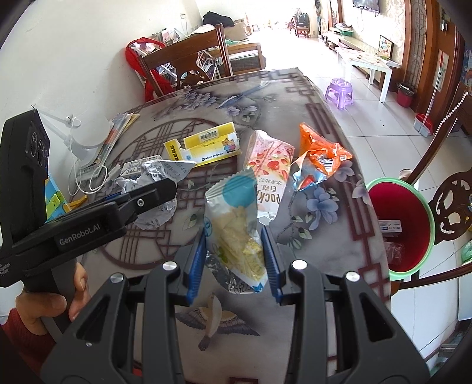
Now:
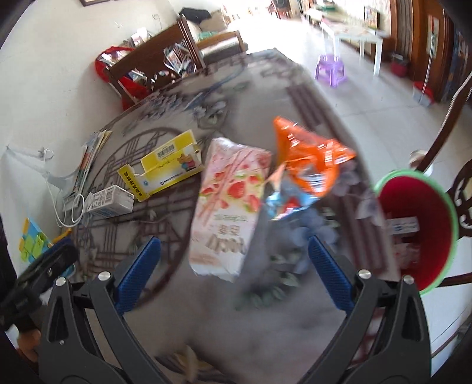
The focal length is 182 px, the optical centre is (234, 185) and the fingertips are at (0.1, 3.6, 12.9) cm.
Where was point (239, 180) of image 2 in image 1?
[274, 159]
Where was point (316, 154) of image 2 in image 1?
[328, 148]
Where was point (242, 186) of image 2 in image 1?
[277, 163]
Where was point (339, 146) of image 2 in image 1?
[342, 149]
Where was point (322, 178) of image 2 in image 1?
[332, 162]
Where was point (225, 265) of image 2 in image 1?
[267, 210]
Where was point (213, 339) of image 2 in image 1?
[241, 285]
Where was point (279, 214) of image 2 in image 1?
[301, 186]
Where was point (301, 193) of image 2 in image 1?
[316, 172]
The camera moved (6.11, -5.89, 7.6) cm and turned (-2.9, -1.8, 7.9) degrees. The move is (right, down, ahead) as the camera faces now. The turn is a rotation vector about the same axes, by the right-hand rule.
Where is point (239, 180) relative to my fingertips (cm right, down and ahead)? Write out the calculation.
Same point in image 1: (274, 159)
Lens distortion: small
Corrected for the turn = (274, 159) rotated by (2.9, 1.8, -7.9) degrees = (276, 144)
Disparity in x = 276 − 239 = 37 px
Pixels from centre = 276 − 234 = 42 px
Depth = (focal length × move right − pixels from centre × move ahead) / disparity = (182 × 6.11 − 42 × 7.6) / 37 = (1112.02 − 319.2) / 37 = 792.82 / 37 = 21.4 cm
Right of the camera = (x − centre x) × depth / focal length = (239 − 234) × 21.4 / 182 = 0.6 cm
Down from the camera = (y − centre y) × depth / focal length = (180 − 185) × 21.4 / 182 = -0.6 cm
Offset = (right, down, depth) − fingertips = (0.6, -0.6, 21.4) − (0.1, 3.6, 12.9) = (0.5, -4.2, 8.5) cm
Would closing now pinch that exact spot? no
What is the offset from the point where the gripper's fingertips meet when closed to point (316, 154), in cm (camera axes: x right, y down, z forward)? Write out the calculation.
Same point in image 1: (328, 148)
Lens distortion: too large to triangulate
Estimated depth ≈ 17.4 cm
Right of the camera ≈ 8.5 cm
Down from the camera ≈ -3.1 cm
Offset = (right, down, depth) − fingertips = (8.5, -3.1, 17.4) − (0.1, 3.6, 12.9) = (8.4, -6.7, 4.5) cm
Would closing now pinch that exact spot? no
